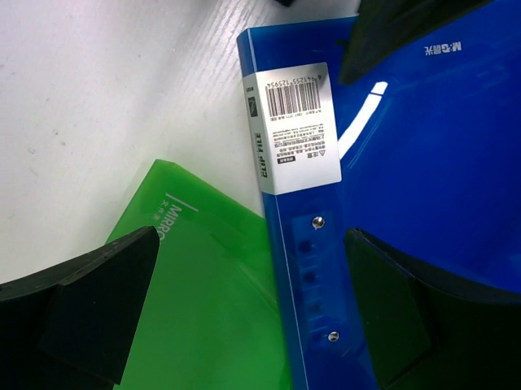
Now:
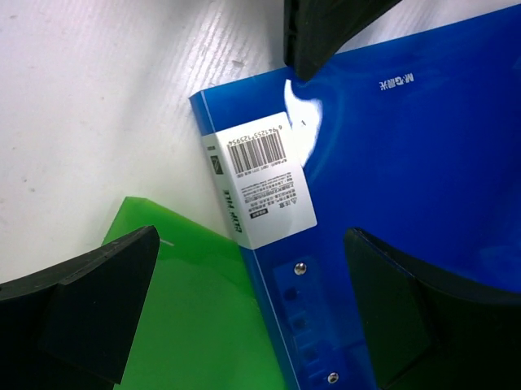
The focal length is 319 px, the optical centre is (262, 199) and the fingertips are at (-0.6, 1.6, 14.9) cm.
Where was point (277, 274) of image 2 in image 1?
[295, 224]
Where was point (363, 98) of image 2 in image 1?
[407, 61]
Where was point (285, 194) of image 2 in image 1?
[315, 145]
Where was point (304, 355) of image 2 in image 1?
[308, 309]
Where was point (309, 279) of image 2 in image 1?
[325, 235]
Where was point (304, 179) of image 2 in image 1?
[335, 132]
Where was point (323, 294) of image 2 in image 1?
[336, 250]
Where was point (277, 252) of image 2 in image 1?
[298, 201]
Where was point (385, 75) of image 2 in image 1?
[432, 40]
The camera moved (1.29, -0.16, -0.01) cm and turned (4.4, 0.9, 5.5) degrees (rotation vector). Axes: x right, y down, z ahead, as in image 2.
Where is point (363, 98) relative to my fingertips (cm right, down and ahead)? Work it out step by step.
Same point in image 1: (407, 61)
Lens distortion: small
Corrected for the turn = (407, 61) rotated by (-4.4, -0.9, -5.5) degrees = (384, 78)
Shift in x = 384 - 363 = 21 px
Pixels from centre = 384 - 262 = 122 px
Depth = (focal length * move right - pixels from centre * move ahead) / shift = (319 * 1.29 - 122 * (-0.01)) / 21 = (411.51 - (-1.22)) / 21 = 412.73 / 21 = 19.7 cm
Right of the camera = (x - centre x) * depth / focal length = (363 - 262) * 19.7 / 319 = 6.2 cm
Down from the camera = (y - centre y) * depth / focal length = (98 - 199) * 19.7 / 319 = -6.2 cm
Offset = (right, down, depth) - fingertips = (6.2, -6.2, 19.7) - (-0.6, 1.6, 14.9) = (6.8, -7.8, 4.8) cm
Between the fingers? no
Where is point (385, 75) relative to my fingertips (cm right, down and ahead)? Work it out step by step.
Same point in image 1: (432, 40)
Lens distortion: small
Corrected for the turn = (432, 40) rotated by (-4.4, -0.9, -5.5) degrees = (406, 56)
Shift in x = 406 - 385 = 21 px
Pixels from centre = 406 - 262 = 144 px
Depth = (focal length * move right - pixels from centre * move ahead) / shift = (319 * 1.29 - 144 * (-0.01)) / 21 = (411.51 - (-1.44)) / 21 = 412.95 / 21 = 19.7 cm
Right of the camera = (x - centre x) * depth / focal length = (385 - 262) * 19.7 / 319 = 7.6 cm
Down from the camera = (y - centre y) * depth / focal length = (75 - 199) * 19.7 / 319 = -7.7 cm
Offset = (right, down, depth) - fingertips = (7.6, -7.7, 19.7) - (-0.6, 1.6, 14.9) = (8.2, -9.3, 4.8) cm
Between the fingers? no
